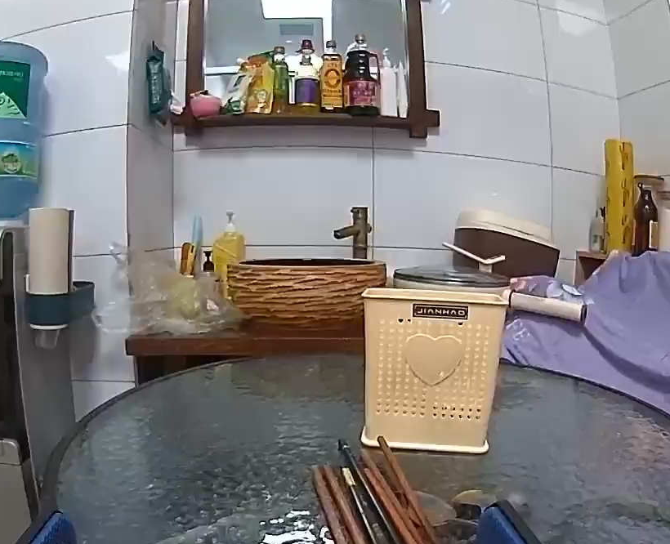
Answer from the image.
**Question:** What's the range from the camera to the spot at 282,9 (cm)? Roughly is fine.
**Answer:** 143 cm

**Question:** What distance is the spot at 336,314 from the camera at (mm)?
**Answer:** 1087 mm

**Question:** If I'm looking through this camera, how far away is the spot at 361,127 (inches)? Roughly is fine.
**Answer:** 58 in

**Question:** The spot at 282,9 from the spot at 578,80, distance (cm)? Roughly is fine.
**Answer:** 100 cm

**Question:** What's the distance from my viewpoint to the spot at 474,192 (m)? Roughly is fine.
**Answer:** 1.51 m

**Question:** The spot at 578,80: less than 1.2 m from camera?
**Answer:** no

